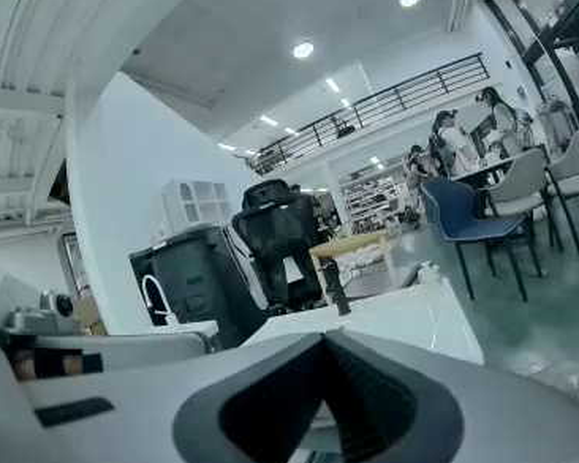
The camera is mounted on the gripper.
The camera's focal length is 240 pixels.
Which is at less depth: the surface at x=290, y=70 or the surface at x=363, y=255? The surface at x=363, y=255 is nearer the lens.
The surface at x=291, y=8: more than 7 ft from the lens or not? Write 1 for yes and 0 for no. 1
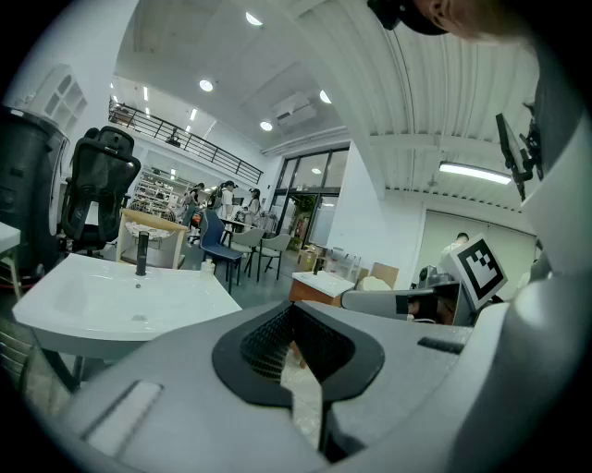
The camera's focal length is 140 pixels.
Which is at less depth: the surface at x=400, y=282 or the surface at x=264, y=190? The surface at x=400, y=282 is nearer the lens.
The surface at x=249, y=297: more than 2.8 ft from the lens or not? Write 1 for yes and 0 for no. 1
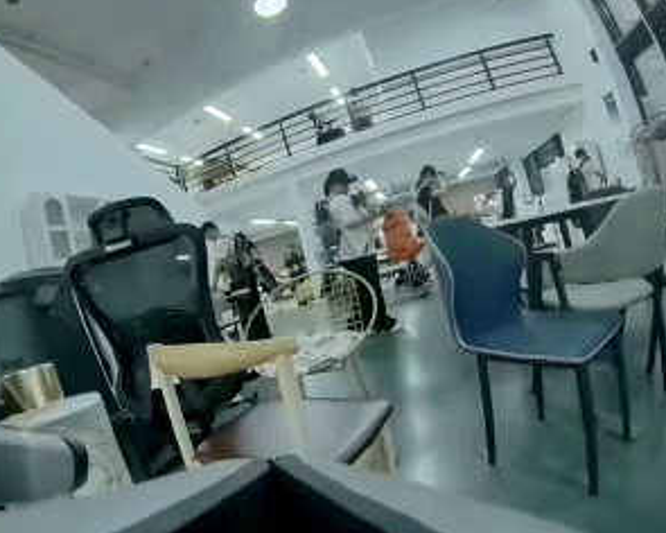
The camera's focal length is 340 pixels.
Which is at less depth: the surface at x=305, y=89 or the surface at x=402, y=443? The surface at x=402, y=443 is nearer the lens.
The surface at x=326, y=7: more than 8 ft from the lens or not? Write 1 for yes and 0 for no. 1
